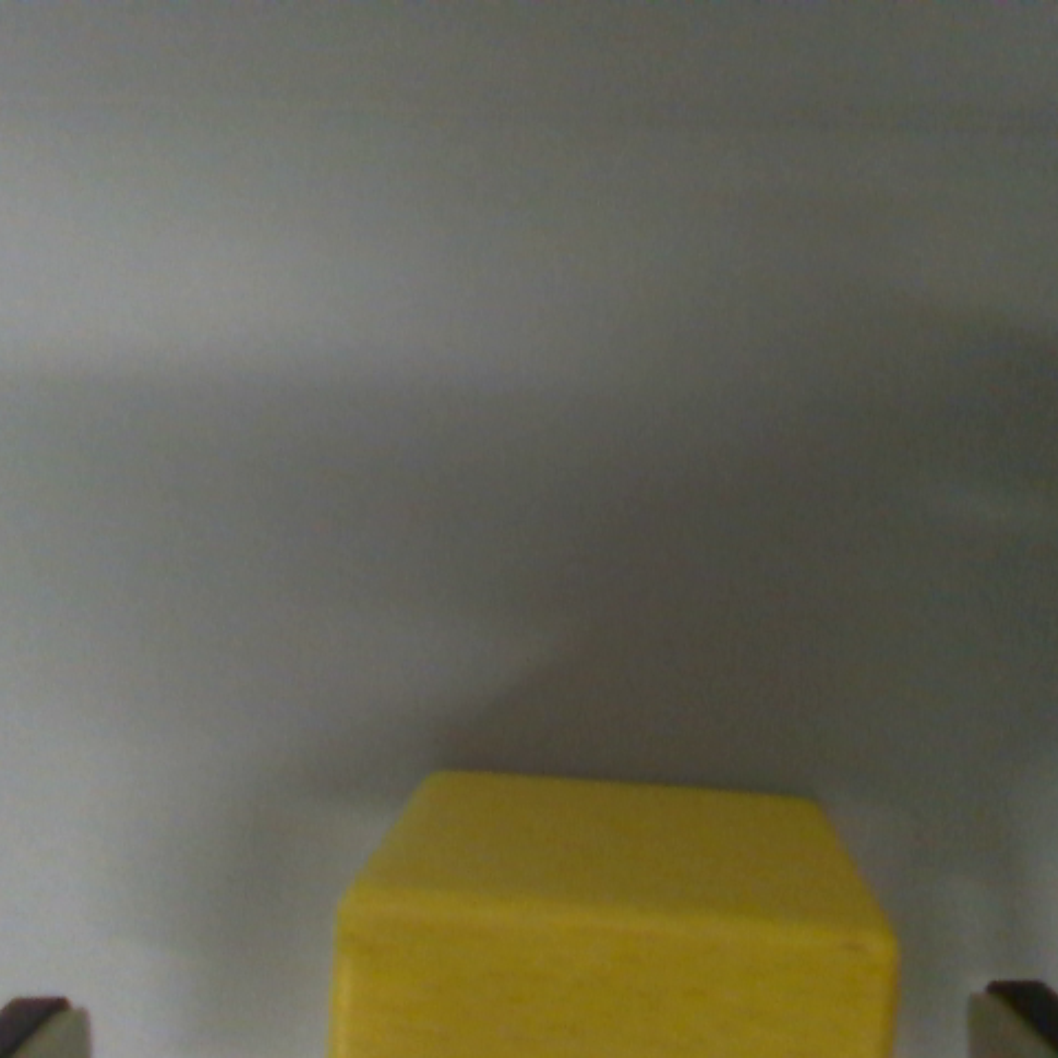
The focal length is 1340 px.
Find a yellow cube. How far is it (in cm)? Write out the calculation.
Location: (530, 915)
Edge pixels: (338, 915), (882, 915)
Apparent size = 882 - 338 = 544 px
Actual size: about 4.3 cm
Depth = focal length * actual size / apparent size = 1340 * 4.3 / 544 = 10.6 cm
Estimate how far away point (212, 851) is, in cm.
14.9
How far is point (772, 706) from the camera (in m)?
0.144
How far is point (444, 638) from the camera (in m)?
0.145
